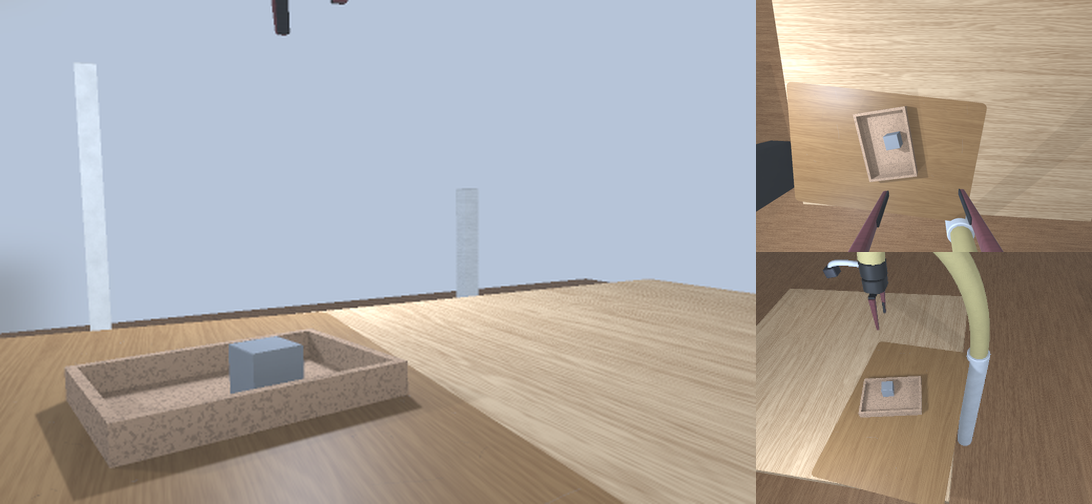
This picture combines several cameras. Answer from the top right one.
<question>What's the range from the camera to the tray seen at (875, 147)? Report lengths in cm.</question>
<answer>41.0</answer>
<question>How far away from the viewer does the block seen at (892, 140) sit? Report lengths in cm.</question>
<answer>36.2</answer>
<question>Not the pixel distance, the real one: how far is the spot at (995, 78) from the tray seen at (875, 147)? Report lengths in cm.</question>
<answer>39.6</answer>
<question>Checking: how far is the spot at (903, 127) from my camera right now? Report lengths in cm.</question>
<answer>39.4</answer>
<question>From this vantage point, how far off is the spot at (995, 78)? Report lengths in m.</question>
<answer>0.362</answer>
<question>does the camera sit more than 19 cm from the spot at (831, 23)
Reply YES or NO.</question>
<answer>YES</answer>
